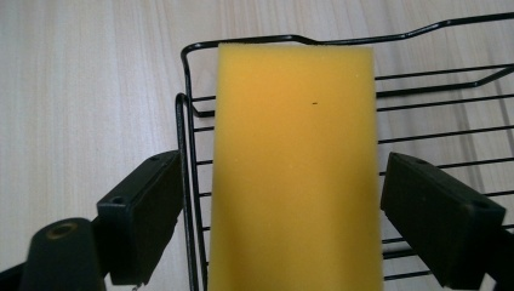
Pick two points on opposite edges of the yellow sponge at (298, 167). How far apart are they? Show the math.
Actual size ≈ 7.0 cm
Opposite edges: (213, 167), (376, 167)
Size in pixels = 376 - 213 = 163 px
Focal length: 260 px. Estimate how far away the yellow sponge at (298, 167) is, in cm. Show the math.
Depth = focal length · actual size / size in pixels = 260 · 7.0 / 163 = 11.2 cm
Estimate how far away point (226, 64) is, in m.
0.119
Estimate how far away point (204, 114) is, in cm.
17.8
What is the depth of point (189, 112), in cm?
14.1
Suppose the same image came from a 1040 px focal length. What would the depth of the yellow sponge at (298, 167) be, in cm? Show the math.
Depth = focal length · actual size / size in pixels = 1040 · 7.0 / 163 = 44.7 cm
